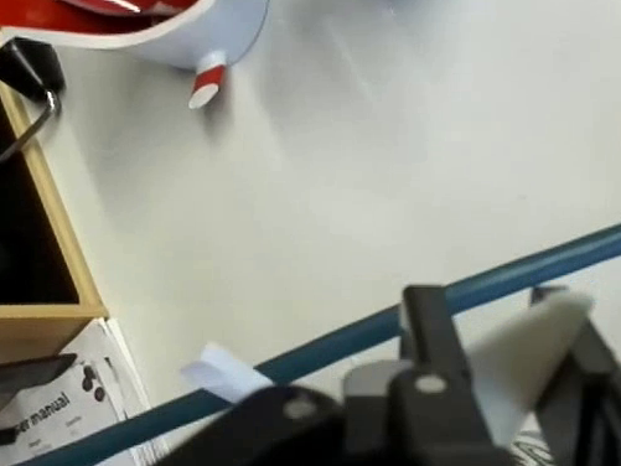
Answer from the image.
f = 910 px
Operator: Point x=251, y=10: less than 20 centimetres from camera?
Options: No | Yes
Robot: No
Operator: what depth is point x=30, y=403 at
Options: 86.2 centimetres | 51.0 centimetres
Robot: 51.0 centimetres
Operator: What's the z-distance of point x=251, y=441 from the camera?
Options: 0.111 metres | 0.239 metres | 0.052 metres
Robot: 0.111 metres
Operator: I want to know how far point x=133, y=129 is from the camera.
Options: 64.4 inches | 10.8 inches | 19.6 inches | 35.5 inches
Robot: 19.6 inches
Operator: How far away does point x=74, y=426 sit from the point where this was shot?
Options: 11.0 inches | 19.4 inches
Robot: 19.4 inches
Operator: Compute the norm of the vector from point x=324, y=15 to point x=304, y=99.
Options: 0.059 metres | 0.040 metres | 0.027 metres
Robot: 0.040 metres
